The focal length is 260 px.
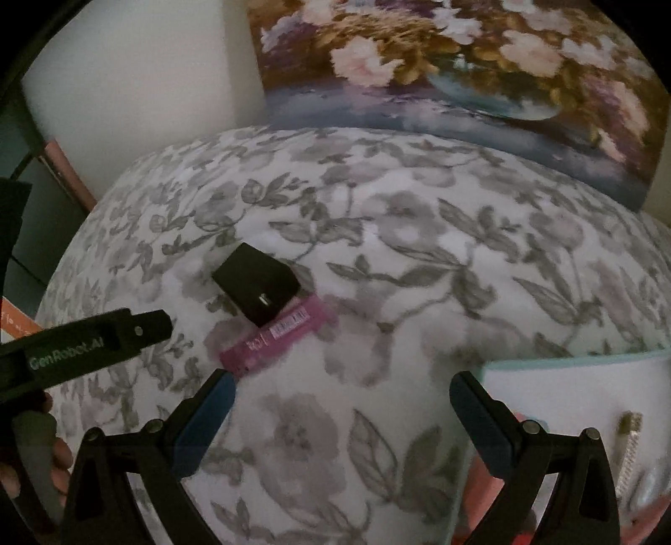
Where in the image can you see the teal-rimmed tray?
[581, 362]

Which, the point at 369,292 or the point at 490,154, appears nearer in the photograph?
the point at 369,292

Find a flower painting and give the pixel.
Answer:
(461, 63)

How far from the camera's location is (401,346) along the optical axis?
153 millimetres

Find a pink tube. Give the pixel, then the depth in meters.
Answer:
[275,336], 0.158 meters

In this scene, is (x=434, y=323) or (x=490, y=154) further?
(x=490, y=154)

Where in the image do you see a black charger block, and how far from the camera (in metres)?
(256, 283), 0.158 metres

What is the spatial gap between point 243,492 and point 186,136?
25.09 inches

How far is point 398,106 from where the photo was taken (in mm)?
247

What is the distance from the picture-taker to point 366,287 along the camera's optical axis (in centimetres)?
17.4

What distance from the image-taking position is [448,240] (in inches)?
7.18

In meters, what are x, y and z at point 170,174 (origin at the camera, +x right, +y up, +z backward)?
(-0.286, 0.206, -0.333)

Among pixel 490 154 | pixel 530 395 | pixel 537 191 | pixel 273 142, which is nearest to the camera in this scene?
pixel 530 395

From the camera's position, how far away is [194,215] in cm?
25.4

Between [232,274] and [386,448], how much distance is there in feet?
0.488

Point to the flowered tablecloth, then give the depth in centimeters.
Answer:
(378, 260), 18.3 centimeters

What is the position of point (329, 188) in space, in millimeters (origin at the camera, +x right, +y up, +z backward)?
(-10, 102, -230)

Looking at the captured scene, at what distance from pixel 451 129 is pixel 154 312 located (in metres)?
0.345

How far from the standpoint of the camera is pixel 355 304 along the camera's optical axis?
0.170 metres

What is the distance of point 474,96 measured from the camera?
198mm

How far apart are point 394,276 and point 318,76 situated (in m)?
0.282

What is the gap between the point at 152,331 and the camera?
11.2 cm
